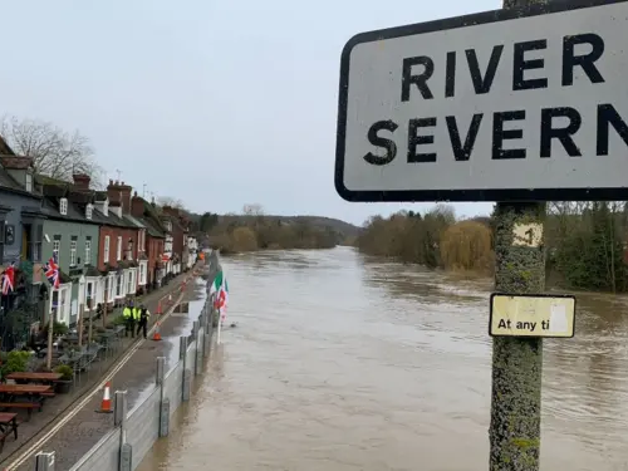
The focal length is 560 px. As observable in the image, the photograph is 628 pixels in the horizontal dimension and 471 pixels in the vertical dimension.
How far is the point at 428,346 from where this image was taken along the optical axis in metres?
21.4

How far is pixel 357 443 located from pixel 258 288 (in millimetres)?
33078

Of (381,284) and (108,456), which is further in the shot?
(381,284)

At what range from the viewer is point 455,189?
189 centimetres

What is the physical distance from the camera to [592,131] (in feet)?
5.54

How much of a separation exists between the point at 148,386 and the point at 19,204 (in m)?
7.58

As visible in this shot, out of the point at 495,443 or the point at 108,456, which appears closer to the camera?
the point at 495,443

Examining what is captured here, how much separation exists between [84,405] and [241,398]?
3475mm

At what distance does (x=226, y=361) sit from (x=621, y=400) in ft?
37.4

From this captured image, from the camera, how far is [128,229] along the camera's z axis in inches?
1240

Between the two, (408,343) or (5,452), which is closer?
(5,452)

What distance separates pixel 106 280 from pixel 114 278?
7.06ft

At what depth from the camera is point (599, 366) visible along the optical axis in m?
18.4

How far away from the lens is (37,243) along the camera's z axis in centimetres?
1877

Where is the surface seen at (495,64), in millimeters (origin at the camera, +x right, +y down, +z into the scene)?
(610, -574, 1850)

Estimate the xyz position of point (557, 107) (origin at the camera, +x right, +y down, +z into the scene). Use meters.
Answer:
(0.77, -0.41, 1.74)

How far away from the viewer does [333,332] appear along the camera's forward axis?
24250 millimetres

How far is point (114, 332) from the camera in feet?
59.8

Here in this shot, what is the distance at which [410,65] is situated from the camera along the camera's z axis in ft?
6.58

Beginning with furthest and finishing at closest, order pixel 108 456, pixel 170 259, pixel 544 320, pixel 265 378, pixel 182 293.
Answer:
pixel 170 259 → pixel 182 293 → pixel 265 378 → pixel 108 456 → pixel 544 320

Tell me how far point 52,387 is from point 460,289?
3941 cm

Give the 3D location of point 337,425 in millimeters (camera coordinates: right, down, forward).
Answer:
(500, 4057, 11896)

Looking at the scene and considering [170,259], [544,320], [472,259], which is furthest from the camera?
[472,259]
